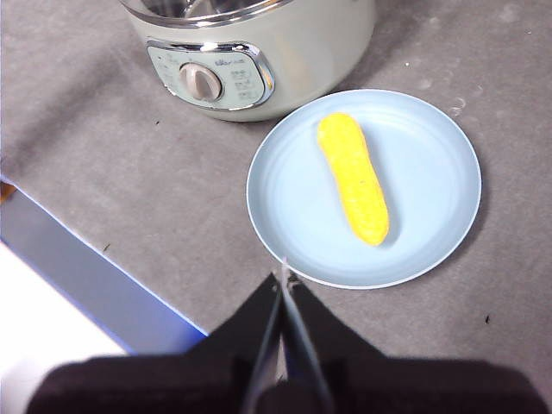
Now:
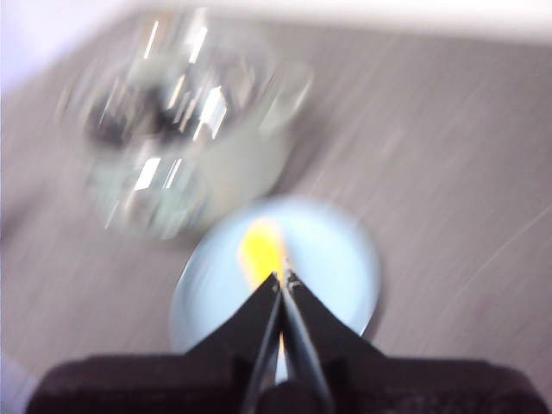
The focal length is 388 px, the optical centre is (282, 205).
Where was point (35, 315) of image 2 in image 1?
[108, 196]
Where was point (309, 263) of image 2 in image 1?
[394, 159]
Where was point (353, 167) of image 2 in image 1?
[458, 41]
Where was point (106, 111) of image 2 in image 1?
out of view
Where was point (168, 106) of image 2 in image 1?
out of view
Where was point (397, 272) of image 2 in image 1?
[504, 174]
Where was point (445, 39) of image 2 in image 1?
out of view
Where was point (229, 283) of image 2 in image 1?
[302, 176]
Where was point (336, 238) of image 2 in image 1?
[431, 130]
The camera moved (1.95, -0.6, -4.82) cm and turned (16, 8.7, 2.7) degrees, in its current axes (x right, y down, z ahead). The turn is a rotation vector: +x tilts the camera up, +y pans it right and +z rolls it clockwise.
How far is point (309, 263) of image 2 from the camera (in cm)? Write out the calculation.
In image 1: (394, 159)
Lens distortion: small
Without the rotation = (394, 159) rotated by (-16, -8.7, -2.7) degrees = (333, 264)
Parallax in x = 333 - 309 = 24 px
Pixels from centre = 333 - 282 = 51 px
Depth = (focal length · move right - pixels from centre · move ahead) / parallax = (388 · 1.95 - 51 · (-4.82)) / 24 = (756.6 - (-245.82)) / 24 = 1002.42 / 24 = 41.8 cm
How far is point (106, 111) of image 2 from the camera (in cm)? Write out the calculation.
In image 1: out of view, so can't triangulate
Estimated depth ≈ 48.3 cm
